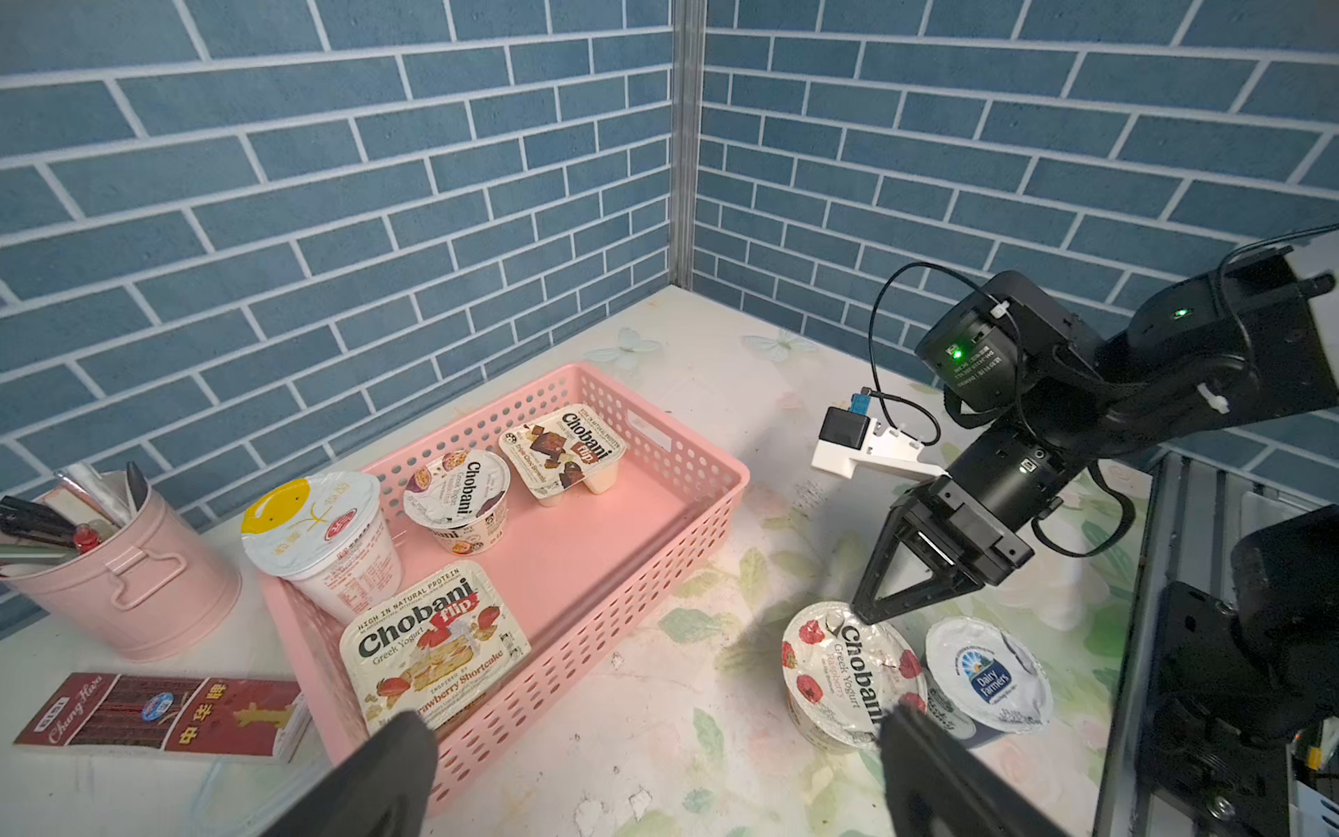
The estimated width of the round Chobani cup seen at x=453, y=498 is 9.4 cm.
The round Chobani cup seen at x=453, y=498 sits 42.3 cm from the camera.
